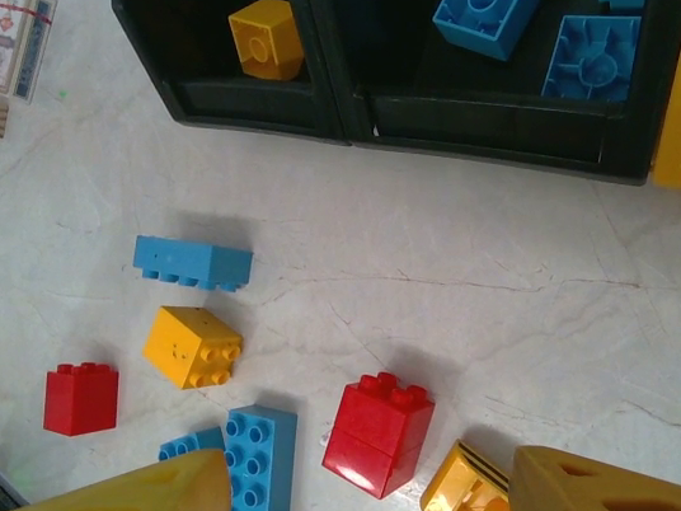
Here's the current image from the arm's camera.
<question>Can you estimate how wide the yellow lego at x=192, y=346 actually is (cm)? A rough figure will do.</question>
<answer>Probably around 5 centimetres.</answer>
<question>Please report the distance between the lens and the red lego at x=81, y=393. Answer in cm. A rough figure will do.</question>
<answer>It's 32 centimetres away.</answer>
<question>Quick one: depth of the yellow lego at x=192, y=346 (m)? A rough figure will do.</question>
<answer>The yellow lego at x=192, y=346 sits about 0.26 metres away.</answer>
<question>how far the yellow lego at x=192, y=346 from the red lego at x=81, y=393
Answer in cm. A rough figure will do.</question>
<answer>Around 11 centimetres, point to point.</answer>
